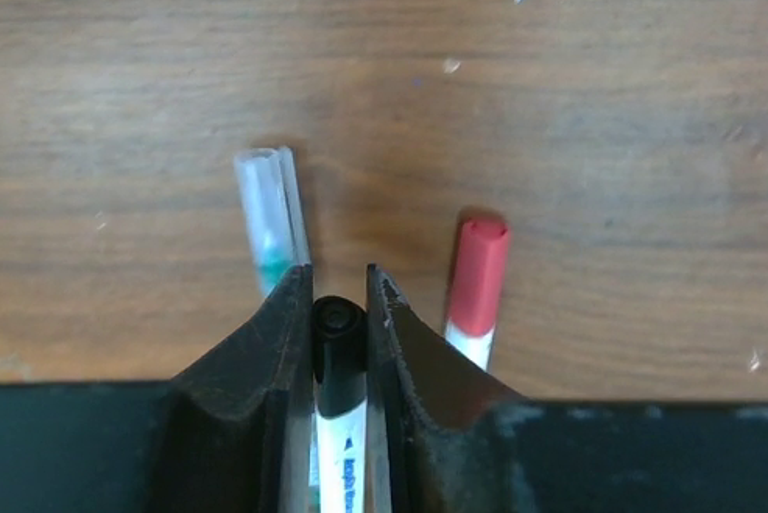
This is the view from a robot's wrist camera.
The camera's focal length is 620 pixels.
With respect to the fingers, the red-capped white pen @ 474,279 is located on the right.
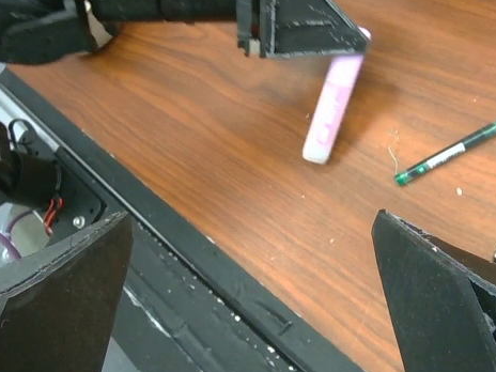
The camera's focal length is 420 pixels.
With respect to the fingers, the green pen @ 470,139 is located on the right.
